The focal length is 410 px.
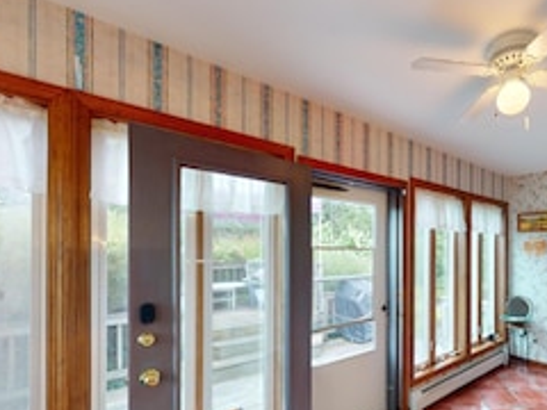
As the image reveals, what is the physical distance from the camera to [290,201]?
217 centimetres

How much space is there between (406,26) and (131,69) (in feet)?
3.69

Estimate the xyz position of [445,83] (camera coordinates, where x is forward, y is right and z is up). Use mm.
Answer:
(2009, 942, 631)

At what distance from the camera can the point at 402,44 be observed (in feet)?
5.71

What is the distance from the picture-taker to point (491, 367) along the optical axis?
3408 millimetres

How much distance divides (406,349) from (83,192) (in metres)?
2.21

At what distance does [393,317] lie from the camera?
2837 millimetres

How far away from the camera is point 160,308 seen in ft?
5.88

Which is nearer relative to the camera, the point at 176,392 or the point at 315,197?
the point at 176,392

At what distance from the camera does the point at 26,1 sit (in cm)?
181

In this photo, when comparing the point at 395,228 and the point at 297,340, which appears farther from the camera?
the point at 395,228

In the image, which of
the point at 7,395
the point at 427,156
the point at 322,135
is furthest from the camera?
the point at 427,156

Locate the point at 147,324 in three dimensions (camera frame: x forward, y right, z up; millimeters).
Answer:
(1762, -423, -488)

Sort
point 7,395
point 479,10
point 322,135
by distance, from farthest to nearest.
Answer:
point 322,135 → point 7,395 → point 479,10

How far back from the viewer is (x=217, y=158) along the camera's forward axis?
1969mm

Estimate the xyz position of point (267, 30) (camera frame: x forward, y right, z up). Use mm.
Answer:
(1800, 50, 686)

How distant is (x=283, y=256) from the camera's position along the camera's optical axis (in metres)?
2.17

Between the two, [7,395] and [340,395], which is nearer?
[7,395]

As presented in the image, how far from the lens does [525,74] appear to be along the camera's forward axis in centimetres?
154

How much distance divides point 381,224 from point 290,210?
1038 mm

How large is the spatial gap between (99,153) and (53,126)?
158mm

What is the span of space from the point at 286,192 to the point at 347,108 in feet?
2.40

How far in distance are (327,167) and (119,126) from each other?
1.10 meters
